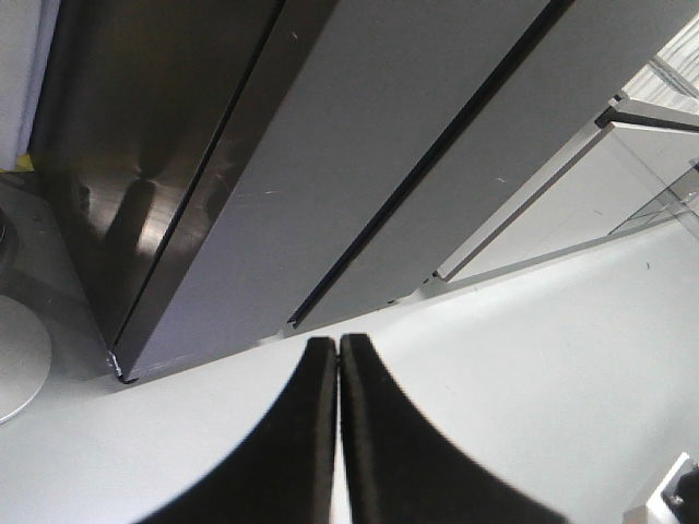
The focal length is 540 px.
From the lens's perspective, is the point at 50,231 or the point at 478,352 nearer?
the point at 50,231

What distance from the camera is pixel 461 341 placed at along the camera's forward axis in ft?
5.63

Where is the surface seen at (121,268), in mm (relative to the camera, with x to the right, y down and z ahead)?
(-362, 44, 930)

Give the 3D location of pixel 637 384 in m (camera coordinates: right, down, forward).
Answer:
(1.146, 0.538, 2.063)

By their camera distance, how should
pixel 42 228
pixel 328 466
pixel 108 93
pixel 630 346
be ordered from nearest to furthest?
pixel 328 466 < pixel 108 93 < pixel 42 228 < pixel 630 346

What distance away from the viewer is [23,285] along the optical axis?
1123 millimetres

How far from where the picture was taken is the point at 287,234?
85.1 centimetres

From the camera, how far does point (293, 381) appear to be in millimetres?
95

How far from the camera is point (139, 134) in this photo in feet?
2.57

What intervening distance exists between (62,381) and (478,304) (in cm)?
133.8

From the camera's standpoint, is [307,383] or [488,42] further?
[488,42]

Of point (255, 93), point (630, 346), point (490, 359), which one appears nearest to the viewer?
point (255, 93)

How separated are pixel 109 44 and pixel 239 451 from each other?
0.85 metres

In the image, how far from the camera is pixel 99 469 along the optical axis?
96.7 centimetres

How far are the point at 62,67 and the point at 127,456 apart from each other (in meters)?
0.70

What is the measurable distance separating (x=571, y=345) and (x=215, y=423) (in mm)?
1418

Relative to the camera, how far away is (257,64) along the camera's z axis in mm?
580

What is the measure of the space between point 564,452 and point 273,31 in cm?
153.2

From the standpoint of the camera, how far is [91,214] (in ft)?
3.33

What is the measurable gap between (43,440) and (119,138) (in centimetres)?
54.6

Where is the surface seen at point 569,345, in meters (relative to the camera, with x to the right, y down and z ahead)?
(0.865, 0.379, 2.002)

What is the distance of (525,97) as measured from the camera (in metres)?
0.91

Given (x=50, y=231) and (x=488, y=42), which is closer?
(x=488, y=42)
